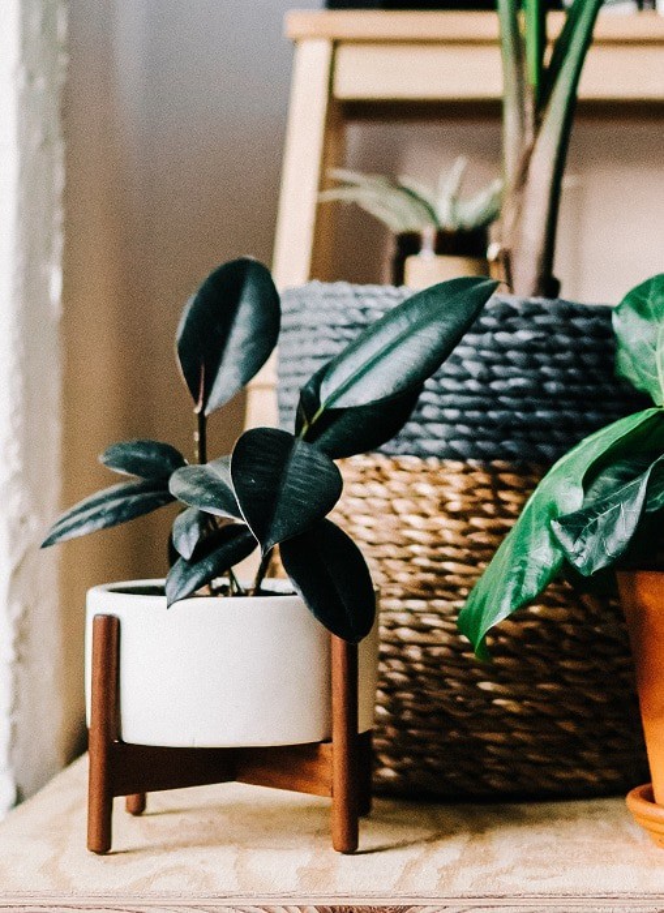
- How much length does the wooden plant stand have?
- 15.7 cm.
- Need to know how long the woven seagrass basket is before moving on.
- 32.3 cm.
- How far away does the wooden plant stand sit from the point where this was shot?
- 95.1 cm.
